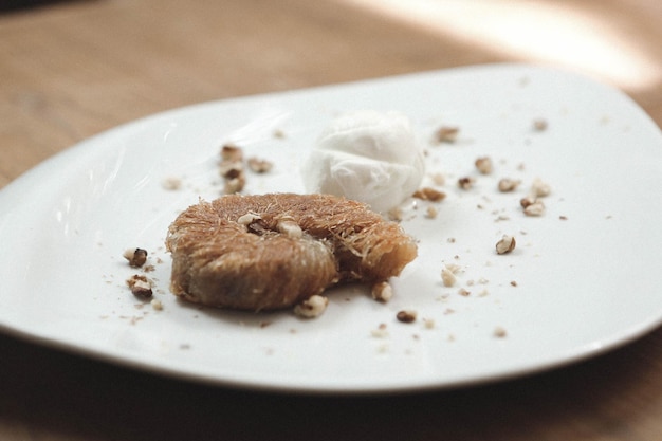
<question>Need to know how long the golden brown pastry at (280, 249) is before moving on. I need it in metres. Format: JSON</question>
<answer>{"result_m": 0.089}</answer>
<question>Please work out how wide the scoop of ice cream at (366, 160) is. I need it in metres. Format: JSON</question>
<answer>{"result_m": 0.050}</answer>
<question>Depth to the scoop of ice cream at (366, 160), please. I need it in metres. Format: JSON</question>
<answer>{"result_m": 0.576}</answer>
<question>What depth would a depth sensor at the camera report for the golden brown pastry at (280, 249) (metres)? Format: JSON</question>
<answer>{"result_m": 0.498}</answer>
